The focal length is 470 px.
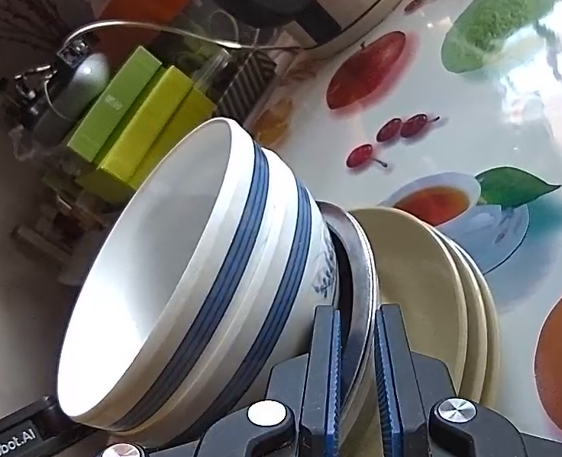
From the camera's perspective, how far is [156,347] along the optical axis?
10.3cm

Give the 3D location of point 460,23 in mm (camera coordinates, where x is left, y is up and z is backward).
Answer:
(-121, 141, -284)

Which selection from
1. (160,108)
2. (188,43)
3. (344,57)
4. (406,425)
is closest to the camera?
(406,425)

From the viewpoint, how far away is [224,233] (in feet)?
0.36

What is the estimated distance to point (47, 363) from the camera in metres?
1.01

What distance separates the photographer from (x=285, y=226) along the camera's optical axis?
12.2cm

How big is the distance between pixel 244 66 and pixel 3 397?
0.96m

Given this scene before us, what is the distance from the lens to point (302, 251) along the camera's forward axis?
12.4cm

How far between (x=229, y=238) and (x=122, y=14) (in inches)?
22.20

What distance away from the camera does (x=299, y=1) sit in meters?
0.37

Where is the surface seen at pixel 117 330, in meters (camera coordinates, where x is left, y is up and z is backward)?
(0.066, -0.041, -0.178)

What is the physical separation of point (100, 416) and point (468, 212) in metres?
0.17

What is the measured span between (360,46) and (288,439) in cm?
37.6

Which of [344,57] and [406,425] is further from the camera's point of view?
[344,57]

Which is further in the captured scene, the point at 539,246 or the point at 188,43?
the point at 188,43

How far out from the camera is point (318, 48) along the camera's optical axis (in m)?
0.43

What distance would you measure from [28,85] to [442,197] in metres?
0.58

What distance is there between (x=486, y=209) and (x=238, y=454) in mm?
160

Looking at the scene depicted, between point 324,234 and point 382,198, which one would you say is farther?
point 382,198

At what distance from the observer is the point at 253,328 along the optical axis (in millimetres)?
111

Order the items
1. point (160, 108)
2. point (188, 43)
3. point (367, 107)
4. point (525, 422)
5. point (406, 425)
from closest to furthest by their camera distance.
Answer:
point (406, 425)
point (525, 422)
point (367, 107)
point (160, 108)
point (188, 43)

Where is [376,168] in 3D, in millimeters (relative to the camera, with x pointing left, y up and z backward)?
(-56, 35, -271)

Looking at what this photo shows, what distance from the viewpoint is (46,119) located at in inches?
20.85
